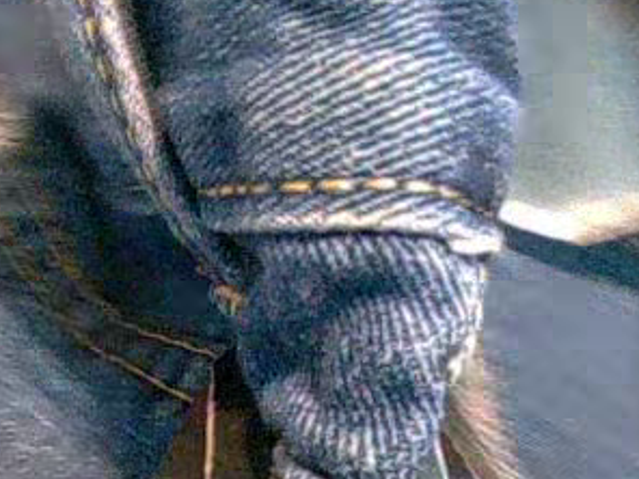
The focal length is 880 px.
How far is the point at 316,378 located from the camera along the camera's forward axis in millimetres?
75

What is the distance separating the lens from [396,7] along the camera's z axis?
0.077 metres

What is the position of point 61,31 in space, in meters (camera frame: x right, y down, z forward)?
(-0.027, -0.022, 0.090)

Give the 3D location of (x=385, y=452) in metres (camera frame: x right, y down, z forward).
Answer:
(0.005, 0.017, 0.071)

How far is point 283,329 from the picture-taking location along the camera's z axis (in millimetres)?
77

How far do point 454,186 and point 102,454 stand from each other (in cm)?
6.1

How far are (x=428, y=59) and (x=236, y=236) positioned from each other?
0.023 m

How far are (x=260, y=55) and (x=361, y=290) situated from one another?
0.023 metres

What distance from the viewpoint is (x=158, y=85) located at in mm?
87

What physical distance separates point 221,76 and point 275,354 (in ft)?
0.086

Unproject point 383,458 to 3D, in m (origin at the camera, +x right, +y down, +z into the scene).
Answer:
(0.005, 0.018, 0.071)

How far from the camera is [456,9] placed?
78 millimetres

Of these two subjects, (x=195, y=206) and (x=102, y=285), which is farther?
(x=102, y=285)

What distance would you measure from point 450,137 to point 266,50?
0.018 metres

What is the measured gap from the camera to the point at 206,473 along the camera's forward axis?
77mm

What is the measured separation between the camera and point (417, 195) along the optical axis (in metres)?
0.074

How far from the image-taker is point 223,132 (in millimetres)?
80

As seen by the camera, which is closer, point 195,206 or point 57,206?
point 195,206

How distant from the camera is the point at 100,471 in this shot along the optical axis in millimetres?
107

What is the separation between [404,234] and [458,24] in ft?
0.065
